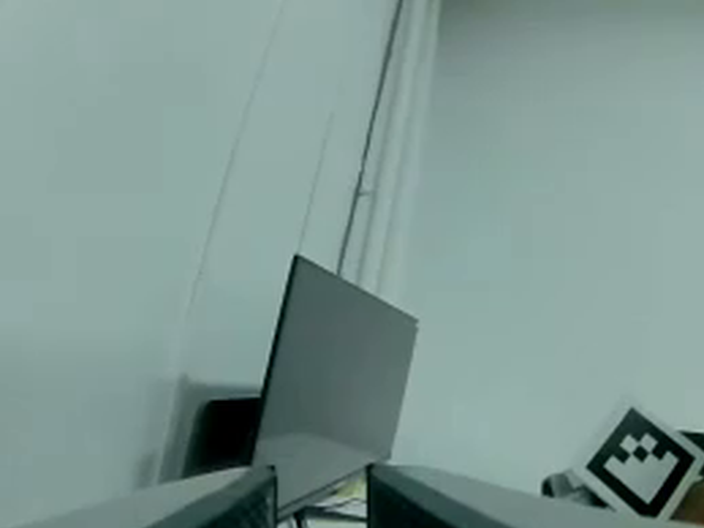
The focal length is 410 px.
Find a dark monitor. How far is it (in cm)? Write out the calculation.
Location: (341, 355)
Edge pixels: (310, 499), (357, 287)
Size in the image = √((357 − 310)² + (499 − 287)²) = 217 px
Physical size ≈ 36.2 cm
Distance = focal length × physical size ÷ size in the image = 410 × 36.2 ÷ 217 = 68.4 cm
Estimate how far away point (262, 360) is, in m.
0.88
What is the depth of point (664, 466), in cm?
18.4
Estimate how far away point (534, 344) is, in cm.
126.3
